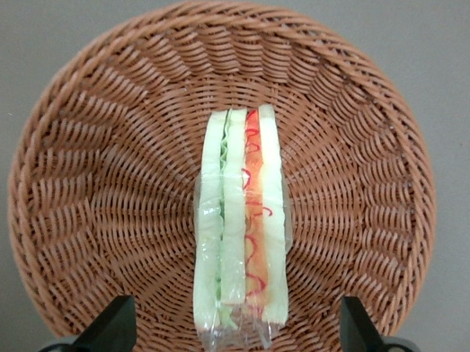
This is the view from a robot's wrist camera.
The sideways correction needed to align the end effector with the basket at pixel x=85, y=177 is 128 millimeters to the left.
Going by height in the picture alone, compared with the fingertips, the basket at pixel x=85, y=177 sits higher.
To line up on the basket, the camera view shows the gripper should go up.
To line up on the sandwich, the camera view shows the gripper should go up.
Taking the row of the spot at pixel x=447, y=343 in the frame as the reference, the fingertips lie above it.
